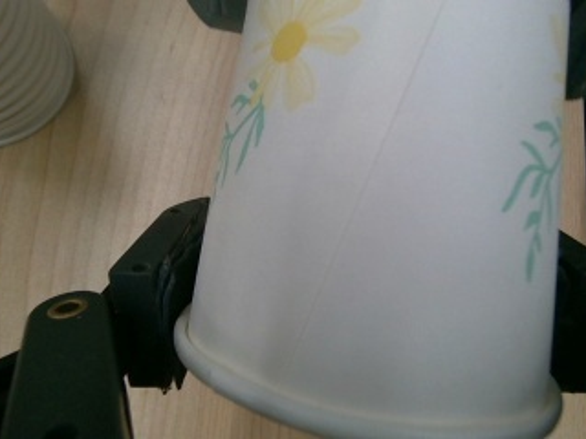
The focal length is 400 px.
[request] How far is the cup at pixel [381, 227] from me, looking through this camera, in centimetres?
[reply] 5.5 centimetres
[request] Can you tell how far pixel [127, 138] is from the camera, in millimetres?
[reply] 172 millimetres
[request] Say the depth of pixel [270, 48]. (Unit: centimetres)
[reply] 6.3 centimetres
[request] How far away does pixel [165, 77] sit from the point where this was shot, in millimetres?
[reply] 180 millimetres
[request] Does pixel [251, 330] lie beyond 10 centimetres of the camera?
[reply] no
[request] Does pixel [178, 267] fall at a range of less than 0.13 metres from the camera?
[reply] yes
